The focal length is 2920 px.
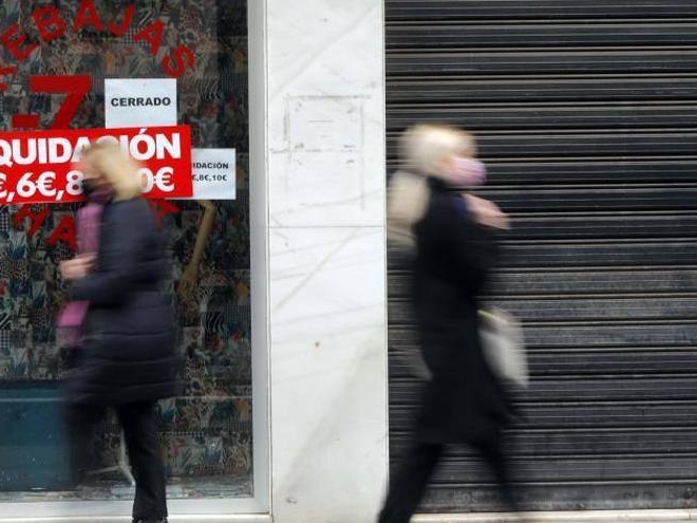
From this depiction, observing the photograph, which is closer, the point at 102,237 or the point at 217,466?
the point at 102,237

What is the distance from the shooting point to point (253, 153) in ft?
48.3

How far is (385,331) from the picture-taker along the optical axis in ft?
47.2

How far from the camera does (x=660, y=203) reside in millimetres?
14788

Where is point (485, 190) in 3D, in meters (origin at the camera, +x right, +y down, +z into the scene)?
(0.69, -0.36, 14.73)

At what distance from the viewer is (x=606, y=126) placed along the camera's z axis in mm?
14782

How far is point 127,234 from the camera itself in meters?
11.6

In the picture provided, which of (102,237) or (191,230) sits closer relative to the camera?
(102,237)

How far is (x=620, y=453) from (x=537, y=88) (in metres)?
1.90

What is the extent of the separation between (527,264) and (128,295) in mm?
3637

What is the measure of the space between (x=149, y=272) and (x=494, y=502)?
140 inches

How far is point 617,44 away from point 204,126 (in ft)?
7.04

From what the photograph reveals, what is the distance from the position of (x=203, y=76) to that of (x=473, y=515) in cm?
263

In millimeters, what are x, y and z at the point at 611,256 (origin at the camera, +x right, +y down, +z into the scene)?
(1334, -27, 14789)

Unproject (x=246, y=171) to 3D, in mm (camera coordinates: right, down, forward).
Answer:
(-520, -458, 14917)

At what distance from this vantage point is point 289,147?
14.4 metres

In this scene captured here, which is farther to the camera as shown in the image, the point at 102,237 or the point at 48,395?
the point at 48,395

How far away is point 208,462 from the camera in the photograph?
15.0 metres

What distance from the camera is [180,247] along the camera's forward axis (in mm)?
15060

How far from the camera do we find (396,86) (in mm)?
14663

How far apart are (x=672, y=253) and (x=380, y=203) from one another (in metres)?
1.56
